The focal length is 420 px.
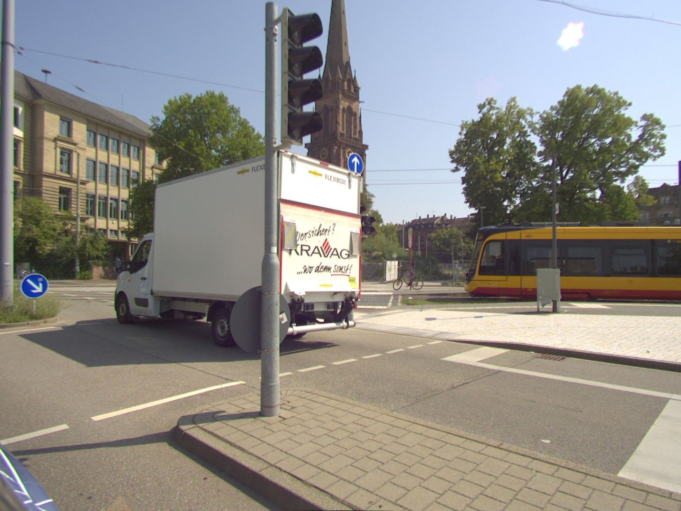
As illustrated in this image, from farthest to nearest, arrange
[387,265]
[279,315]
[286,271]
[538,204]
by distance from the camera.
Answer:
[538,204]
[387,265]
[279,315]
[286,271]

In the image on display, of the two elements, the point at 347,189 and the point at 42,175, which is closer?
the point at 347,189

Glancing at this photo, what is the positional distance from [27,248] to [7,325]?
3802 centimetres

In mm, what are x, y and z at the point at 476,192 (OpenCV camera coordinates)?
(16656, -7483, 51752)

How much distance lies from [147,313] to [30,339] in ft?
7.19

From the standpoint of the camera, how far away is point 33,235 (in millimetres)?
40415

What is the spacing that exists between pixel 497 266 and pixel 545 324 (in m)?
9.49

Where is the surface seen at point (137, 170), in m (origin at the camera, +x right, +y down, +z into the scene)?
(-29.44, -11.96, 61.96)

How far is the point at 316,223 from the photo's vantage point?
6.62 m

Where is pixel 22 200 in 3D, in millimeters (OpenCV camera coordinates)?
(-35571, -6010, 47962)

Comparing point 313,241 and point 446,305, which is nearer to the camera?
point 313,241

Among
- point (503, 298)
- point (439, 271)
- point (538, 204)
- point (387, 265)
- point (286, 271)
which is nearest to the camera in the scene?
point (286, 271)

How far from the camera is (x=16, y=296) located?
1238cm

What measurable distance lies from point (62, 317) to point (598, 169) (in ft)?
161

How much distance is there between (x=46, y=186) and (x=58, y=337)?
1943 inches

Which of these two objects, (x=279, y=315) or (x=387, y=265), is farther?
(x=387, y=265)

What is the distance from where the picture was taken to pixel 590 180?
4335 cm

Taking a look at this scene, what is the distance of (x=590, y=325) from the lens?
9978 millimetres

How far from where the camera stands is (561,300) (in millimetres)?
12176

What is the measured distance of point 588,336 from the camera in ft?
27.7

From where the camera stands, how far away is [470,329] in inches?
394

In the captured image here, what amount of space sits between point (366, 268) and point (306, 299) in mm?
1512

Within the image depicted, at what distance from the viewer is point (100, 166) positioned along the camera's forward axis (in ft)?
184
